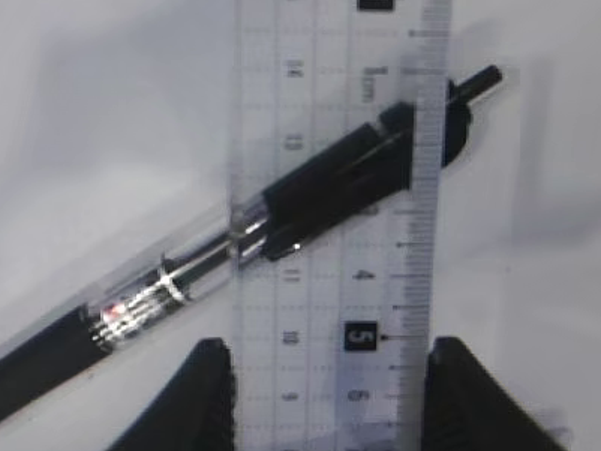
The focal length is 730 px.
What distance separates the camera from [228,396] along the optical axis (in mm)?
101

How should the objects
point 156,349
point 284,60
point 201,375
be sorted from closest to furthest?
point 201,375, point 284,60, point 156,349

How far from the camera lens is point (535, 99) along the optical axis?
148mm

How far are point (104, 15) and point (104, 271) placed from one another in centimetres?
5.1

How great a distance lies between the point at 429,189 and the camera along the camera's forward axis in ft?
0.47

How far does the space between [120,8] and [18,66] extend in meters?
0.02

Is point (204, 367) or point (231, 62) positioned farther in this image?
point (231, 62)

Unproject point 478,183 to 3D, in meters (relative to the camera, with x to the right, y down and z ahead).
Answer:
(0.037, -0.009, 0.153)

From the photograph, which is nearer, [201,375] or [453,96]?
[201,375]

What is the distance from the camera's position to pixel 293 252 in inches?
5.72

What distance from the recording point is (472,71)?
0.478ft

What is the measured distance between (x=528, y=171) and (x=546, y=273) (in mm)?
23

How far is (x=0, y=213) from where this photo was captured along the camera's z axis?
150mm

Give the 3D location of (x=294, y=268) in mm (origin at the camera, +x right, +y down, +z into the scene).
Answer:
(-1, 9, 146)

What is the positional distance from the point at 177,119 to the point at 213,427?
0.233 feet

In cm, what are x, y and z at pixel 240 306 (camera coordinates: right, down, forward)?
(-1.2, 1.6, 14.8)

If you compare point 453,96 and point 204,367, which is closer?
point 204,367

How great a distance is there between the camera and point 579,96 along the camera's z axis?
148 mm

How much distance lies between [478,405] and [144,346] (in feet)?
0.28

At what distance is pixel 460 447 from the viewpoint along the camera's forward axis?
3.49 inches

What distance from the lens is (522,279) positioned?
159 millimetres

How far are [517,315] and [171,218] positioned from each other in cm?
7.8

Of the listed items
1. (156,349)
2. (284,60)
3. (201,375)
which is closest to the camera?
(201,375)
